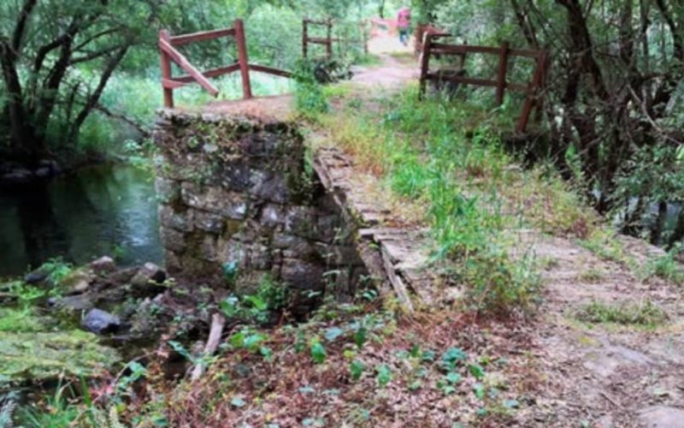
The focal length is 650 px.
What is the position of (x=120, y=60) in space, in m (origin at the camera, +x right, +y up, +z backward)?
(-5.11, 3.53, -15.02)

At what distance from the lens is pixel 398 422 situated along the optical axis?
2506 mm

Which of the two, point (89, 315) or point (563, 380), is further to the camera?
point (89, 315)

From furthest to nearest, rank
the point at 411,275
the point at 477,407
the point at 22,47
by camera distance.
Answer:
the point at 22,47
the point at 411,275
the point at 477,407

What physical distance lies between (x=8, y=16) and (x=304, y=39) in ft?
20.4

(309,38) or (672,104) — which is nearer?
(672,104)

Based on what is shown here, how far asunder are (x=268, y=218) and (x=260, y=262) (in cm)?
51

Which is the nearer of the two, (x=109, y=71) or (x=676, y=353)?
(x=676, y=353)

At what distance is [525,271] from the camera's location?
12.0 feet

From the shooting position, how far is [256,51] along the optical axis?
17.7m

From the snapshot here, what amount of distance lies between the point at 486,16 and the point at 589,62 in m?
3.49

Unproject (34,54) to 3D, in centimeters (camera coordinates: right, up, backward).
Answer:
(-686, 356, -1455)

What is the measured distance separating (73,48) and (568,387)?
14.6 meters

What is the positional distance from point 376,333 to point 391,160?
2.90m

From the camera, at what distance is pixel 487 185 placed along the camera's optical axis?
5.41 metres

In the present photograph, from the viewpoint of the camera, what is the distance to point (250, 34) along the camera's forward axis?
1742 cm

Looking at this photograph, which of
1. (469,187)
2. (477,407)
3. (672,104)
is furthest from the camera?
(672,104)

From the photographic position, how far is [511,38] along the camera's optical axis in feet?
31.3

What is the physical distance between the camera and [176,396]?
282cm

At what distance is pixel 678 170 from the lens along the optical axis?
6.31 metres

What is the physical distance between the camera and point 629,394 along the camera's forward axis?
267 cm

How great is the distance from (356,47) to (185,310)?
11.2 m

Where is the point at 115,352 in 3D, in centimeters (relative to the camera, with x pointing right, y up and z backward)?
(-237, -145, -684)
